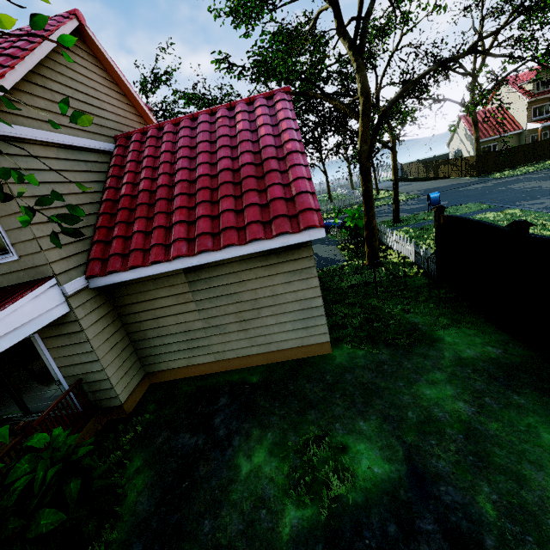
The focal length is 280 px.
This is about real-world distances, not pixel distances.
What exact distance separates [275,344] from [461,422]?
12.9 feet

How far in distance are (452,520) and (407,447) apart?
1.04 metres

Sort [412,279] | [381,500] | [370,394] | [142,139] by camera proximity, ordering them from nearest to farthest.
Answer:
[381,500] → [370,394] → [142,139] → [412,279]

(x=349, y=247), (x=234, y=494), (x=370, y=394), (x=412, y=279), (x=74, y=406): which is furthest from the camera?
(x=349, y=247)

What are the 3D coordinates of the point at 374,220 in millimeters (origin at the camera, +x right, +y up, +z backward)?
(3832, 2107, -10617)

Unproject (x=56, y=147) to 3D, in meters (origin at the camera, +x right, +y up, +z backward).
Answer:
(-4.78, 2.79, -6.02)

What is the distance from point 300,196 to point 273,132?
7.60ft

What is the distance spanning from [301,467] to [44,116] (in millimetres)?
8494

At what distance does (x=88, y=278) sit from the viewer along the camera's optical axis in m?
6.05

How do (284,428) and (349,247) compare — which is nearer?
(284,428)

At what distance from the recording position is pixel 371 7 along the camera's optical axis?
9367mm

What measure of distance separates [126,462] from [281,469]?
122 inches

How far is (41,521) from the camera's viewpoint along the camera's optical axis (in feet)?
11.2

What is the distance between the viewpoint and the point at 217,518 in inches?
157

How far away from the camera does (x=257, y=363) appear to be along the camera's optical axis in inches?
282

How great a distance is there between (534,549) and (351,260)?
10.8m

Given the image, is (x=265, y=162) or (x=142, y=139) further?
(x=142, y=139)

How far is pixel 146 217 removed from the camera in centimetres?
643

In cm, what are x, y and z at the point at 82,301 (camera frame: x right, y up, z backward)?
(-410, -56, -586)

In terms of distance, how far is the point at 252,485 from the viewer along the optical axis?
4.32 m

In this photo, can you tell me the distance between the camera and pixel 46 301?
5125mm

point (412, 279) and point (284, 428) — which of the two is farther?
point (412, 279)

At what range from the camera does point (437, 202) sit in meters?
19.0
